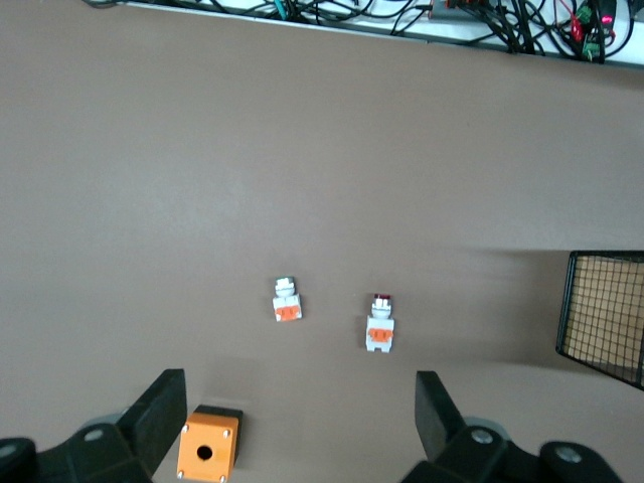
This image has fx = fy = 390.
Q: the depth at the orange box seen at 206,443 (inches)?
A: The depth is 21.1 in.
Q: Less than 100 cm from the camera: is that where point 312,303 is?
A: yes
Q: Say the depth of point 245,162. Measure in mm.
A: The camera is 597 mm from point 245,162.
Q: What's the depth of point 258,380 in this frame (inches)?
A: Roughly 23.4 in.
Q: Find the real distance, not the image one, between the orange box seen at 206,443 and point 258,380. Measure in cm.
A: Close to 10.8 cm.
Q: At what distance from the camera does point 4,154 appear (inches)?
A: About 23.7 in.
